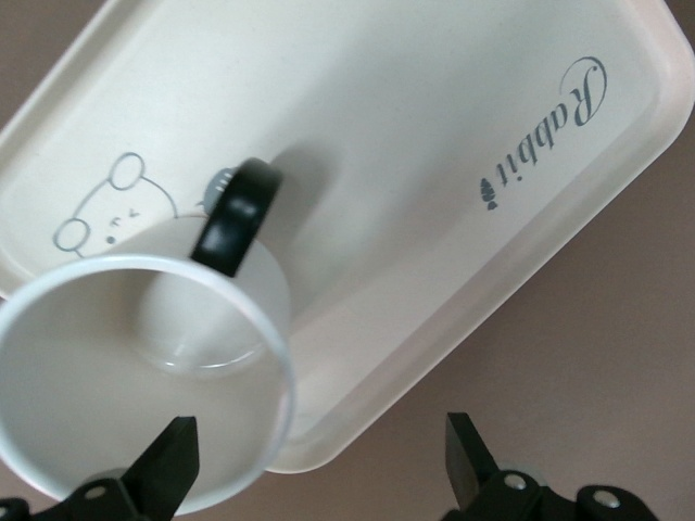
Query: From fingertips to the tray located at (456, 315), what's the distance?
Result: ~4.0 inches
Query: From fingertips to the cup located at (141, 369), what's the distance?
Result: ~3.8 inches
